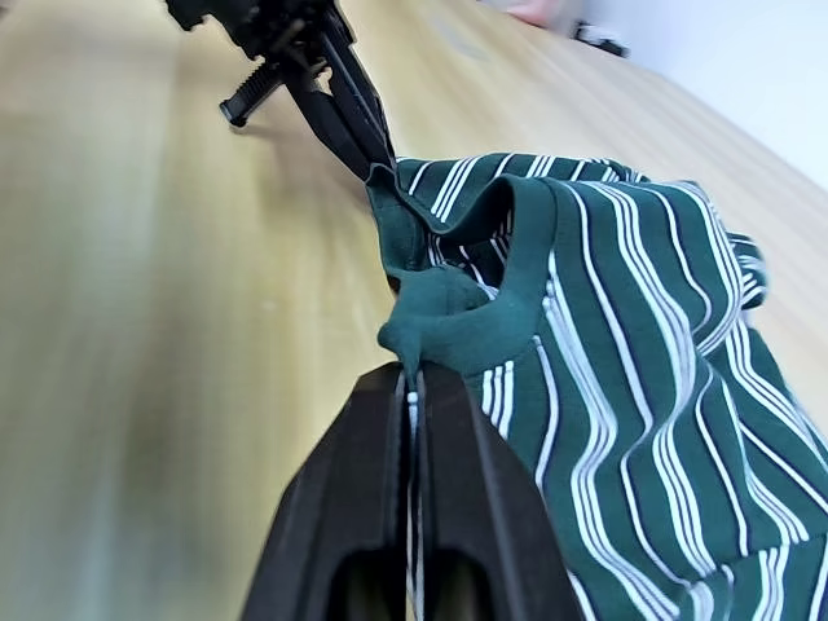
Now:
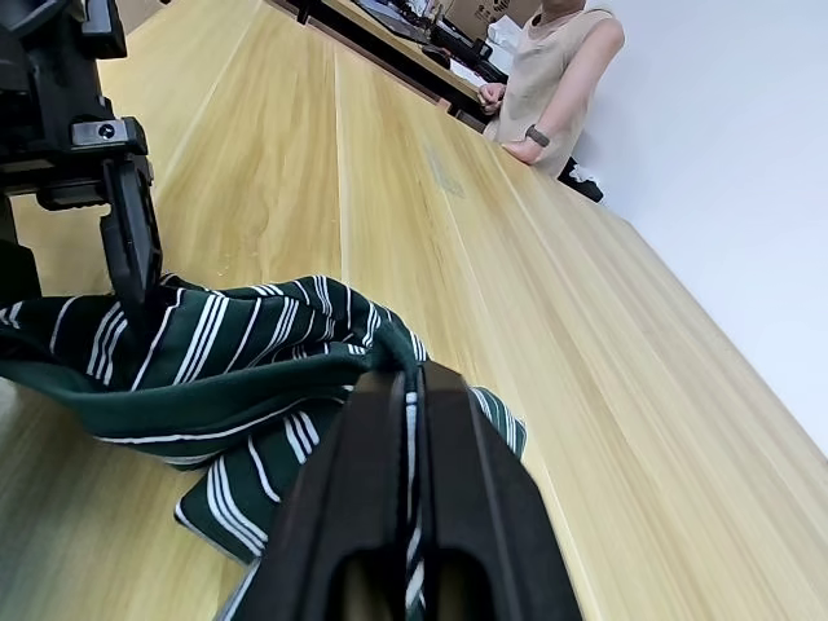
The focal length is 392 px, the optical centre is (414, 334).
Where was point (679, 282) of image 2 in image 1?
[739, 127]
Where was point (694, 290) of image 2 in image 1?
[758, 132]
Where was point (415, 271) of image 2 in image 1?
[473, 136]
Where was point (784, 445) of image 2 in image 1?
out of view
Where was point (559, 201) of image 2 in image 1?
[591, 61]
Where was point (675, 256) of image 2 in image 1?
[730, 99]
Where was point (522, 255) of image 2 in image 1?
[576, 112]
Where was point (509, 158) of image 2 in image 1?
[519, 23]
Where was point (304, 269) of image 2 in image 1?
hidden
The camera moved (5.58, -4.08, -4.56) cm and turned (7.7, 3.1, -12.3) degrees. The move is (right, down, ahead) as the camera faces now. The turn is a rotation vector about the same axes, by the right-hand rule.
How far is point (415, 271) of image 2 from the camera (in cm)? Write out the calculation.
Same point in image 1: (473, 136)
Lens distortion: small
Without the rotation = (473, 136) rotated by (-7.7, -3.1, 12.3) degrees = (482, 213)
Shift in x = 482 − 415 = 67 px
Pixels from centre = 482 − 414 = 68 px
Depth = (focal length × move right − pixels from centre × move ahead) / shift = (392 × 5.58 − 68 × (-4.56)) / 67 = (2187.36 − (-310.08)) / 67 = 2497.44 / 67 = 37.3 cm
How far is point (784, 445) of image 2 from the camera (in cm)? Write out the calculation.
Same point in image 1: out of view, so can't triangulate
Depth by eye ≈ 53.6 cm
